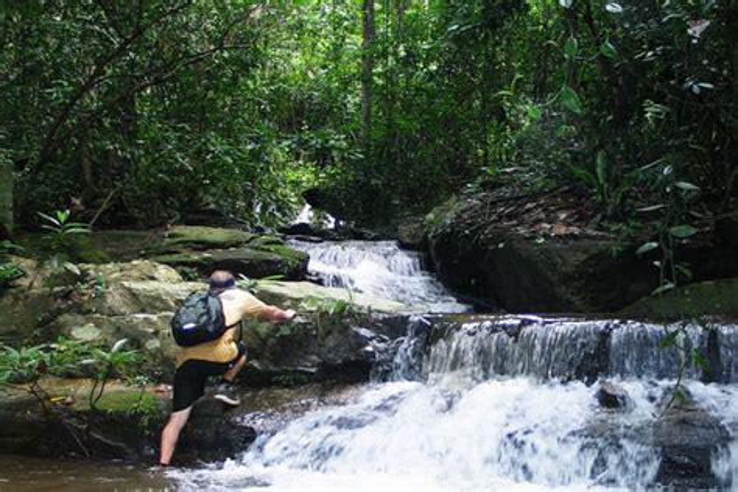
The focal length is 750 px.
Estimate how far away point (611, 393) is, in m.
6.391
